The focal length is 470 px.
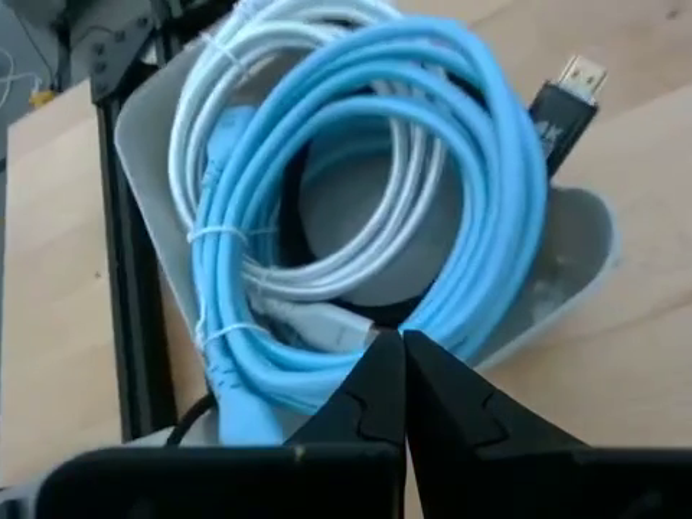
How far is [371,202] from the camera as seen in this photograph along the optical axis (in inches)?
9.56

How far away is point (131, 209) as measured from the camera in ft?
1.05

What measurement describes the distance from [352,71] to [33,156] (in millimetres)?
342

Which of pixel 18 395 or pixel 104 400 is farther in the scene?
pixel 18 395

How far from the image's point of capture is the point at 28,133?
1.376 ft

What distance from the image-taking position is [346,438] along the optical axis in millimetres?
60

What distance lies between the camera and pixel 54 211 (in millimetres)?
365

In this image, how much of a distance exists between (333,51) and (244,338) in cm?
12.4

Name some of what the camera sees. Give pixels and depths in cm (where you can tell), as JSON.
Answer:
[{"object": "dark flat plug", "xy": [561, 101], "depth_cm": 16.2}, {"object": "white cable", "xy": [352, 173]}, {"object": "coiled light-blue cable", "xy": [467, 189]}]

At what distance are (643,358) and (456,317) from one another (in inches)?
3.82

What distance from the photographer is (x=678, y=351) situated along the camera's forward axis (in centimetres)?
18.2

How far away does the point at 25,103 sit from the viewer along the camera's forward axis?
2026 millimetres

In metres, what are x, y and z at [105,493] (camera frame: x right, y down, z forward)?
(-0.019, 0.019, 0.037)

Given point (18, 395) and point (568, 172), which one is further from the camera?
point (18, 395)

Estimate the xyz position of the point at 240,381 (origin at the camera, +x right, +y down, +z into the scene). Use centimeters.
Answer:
(-4.2, 4.9, 18.7)

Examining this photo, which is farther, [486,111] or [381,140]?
[381,140]

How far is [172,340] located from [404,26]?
0.22 meters

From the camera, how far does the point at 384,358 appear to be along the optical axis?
0.09 metres
